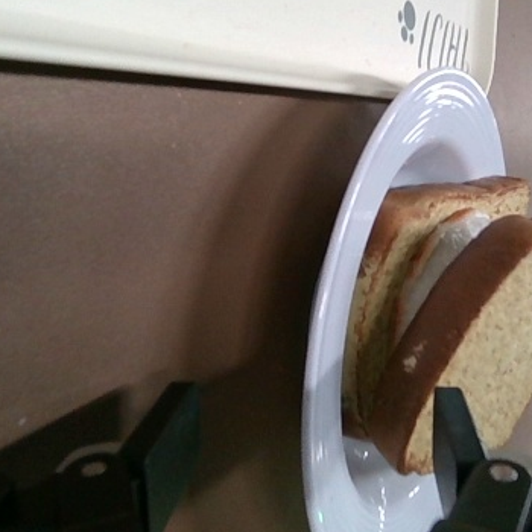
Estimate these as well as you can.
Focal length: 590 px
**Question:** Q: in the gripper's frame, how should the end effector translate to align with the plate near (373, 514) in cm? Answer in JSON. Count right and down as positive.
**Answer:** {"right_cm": 1.8, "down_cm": 6.3}

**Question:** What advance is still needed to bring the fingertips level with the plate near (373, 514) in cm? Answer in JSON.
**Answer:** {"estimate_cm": 5.9}

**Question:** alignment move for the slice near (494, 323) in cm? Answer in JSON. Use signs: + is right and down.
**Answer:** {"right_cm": 5.9, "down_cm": -1.9}

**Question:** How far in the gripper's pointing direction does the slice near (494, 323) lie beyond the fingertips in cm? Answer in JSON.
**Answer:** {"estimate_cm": 4.2}

